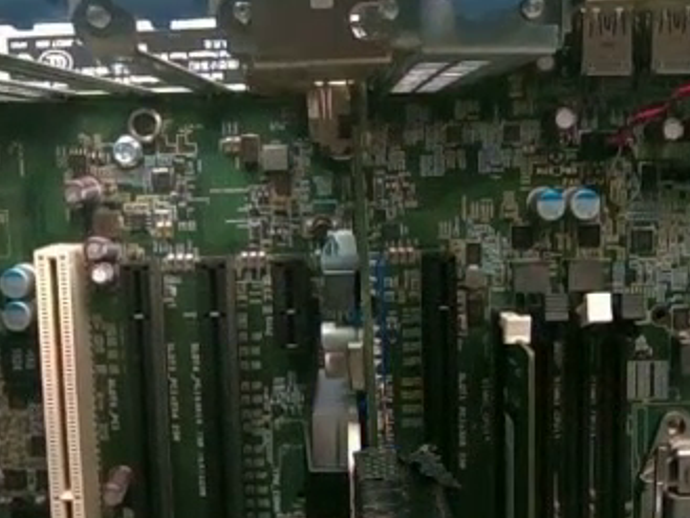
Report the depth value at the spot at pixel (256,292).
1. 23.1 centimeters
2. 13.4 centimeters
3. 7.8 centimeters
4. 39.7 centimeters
1
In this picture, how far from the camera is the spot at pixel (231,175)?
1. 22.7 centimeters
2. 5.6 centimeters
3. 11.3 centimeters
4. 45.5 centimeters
1
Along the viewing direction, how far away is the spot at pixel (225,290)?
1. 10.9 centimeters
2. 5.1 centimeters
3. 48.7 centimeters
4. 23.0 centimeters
4
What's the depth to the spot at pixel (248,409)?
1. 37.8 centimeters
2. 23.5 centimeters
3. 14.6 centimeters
2
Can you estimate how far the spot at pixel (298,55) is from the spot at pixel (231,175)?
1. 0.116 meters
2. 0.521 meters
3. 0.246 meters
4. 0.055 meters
1
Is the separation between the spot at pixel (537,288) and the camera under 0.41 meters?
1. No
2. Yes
2
